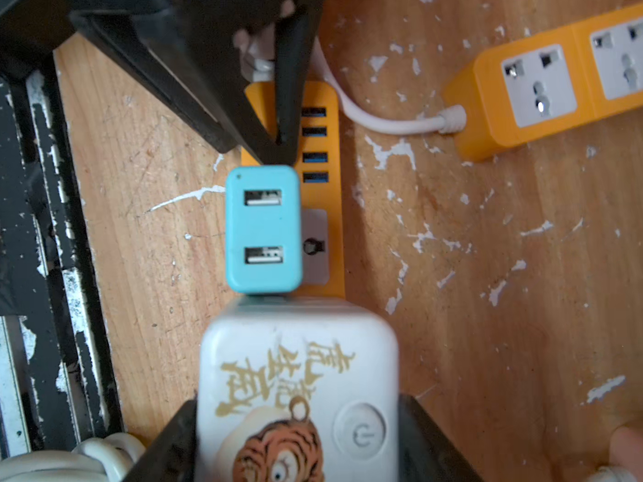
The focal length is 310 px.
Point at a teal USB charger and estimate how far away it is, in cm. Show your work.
Location: (264, 230)
Endpoints: (225, 230), (301, 229)
Size in the image = sqrt((301 - 225)**2 + (230 - 229)**2) = 76 px
Actual size ~ 2.4 cm
Depth = focal length * actual size / size in the image = 310 * 2.4 / 76 = 9.8 cm
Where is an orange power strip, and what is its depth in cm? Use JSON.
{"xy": [326, 160], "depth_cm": 16.5}
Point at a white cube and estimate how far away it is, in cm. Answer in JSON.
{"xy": [297, 375], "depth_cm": 7.5}
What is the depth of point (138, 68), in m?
0.13
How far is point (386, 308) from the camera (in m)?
0.19
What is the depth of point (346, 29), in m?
0.19
